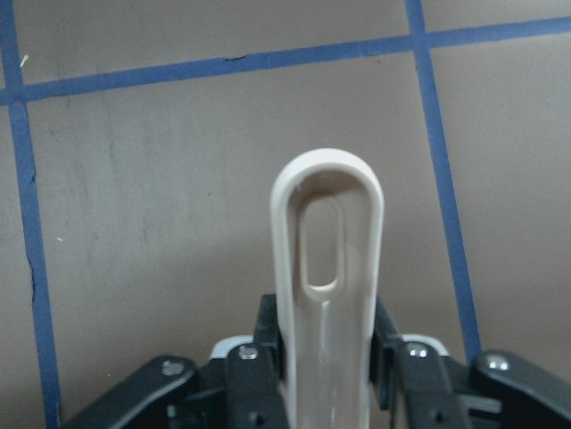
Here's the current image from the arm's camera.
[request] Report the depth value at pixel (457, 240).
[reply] Approximately 24.4 cm.
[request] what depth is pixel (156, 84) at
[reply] Approximately 24.3 cm.
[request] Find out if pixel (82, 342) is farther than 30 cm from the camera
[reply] Nope.
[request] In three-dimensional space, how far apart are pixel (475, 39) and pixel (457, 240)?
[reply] Approximately 12.2 cm.
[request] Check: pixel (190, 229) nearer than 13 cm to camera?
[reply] Nope.
